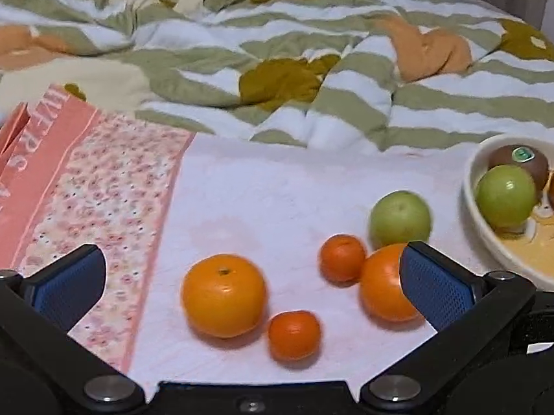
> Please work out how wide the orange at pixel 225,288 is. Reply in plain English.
Looks like 0.056 metres.
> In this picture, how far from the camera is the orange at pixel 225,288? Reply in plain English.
I'd say 0.301 metres.
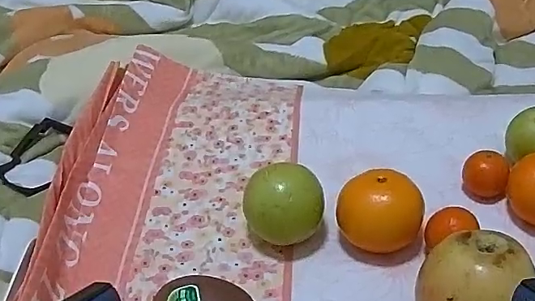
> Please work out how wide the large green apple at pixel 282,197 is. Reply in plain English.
Looks like 0.053 metres.
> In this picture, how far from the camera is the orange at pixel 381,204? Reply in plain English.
I'd say 0.386 metres.
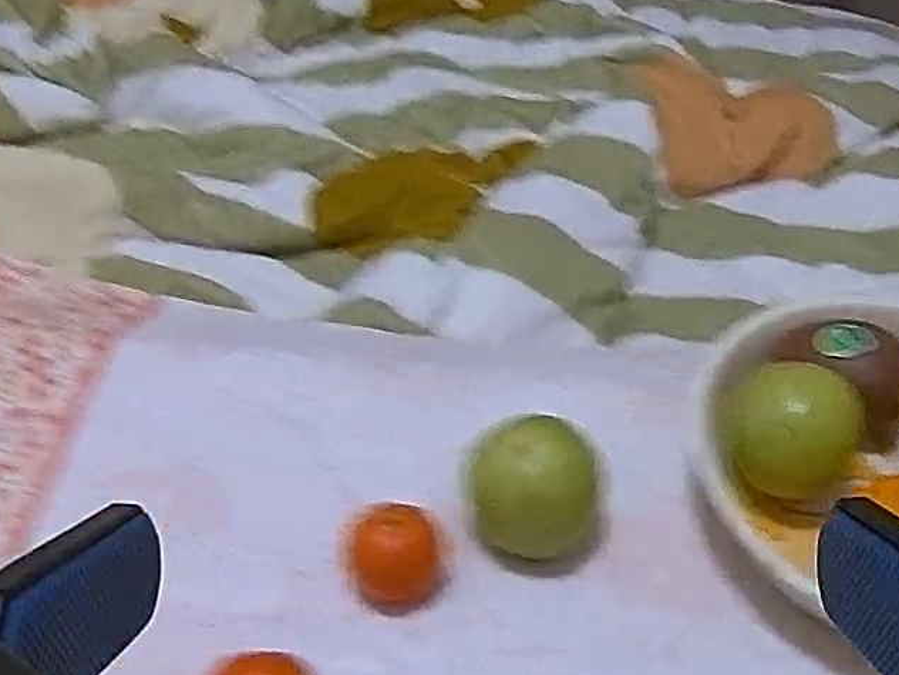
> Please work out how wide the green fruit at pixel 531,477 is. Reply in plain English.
Looks like 0.048 metres.
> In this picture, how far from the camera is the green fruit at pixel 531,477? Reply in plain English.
I'd say 0.376 metres.
